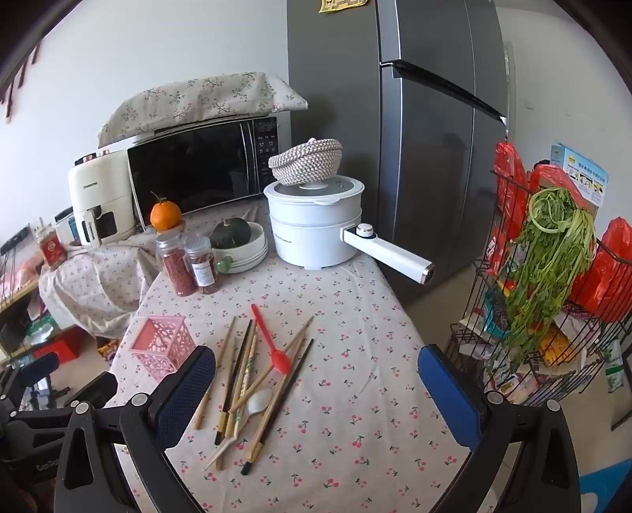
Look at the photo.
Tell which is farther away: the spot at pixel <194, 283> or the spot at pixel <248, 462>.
The spot at pixel <194, 283>

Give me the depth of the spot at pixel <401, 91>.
42.0 centimetres

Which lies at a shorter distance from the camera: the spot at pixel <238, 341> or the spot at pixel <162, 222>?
The spot at pixel <238, 341>

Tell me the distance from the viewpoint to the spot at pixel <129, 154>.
43.5 centimetres

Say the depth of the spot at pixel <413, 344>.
38.1 centimetres

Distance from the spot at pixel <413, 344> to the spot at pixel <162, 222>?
60.1 centimetres

